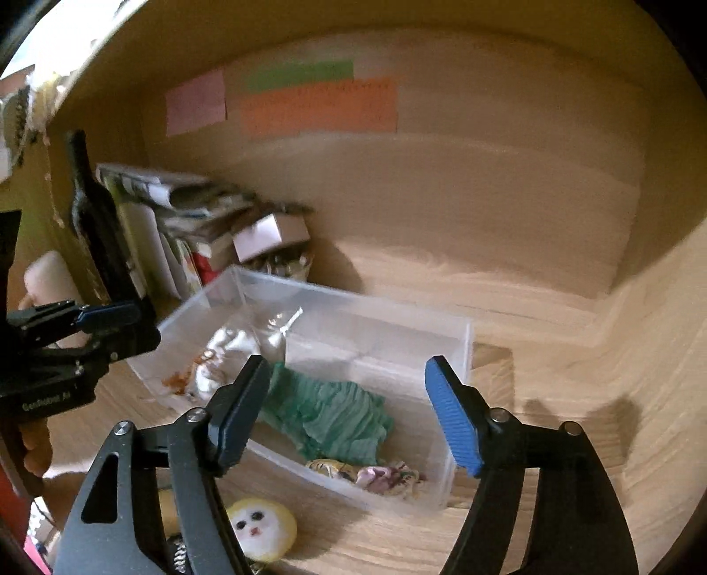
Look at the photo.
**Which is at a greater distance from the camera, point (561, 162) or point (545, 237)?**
Point (545, 237).

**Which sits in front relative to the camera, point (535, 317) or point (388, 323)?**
Point (388, 323).

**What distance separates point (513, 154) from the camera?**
Approx. 8.7 inches.

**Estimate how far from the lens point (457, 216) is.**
Approx. 11.2 inches.

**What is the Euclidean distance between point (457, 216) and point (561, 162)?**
Approx. 5.7 inches.

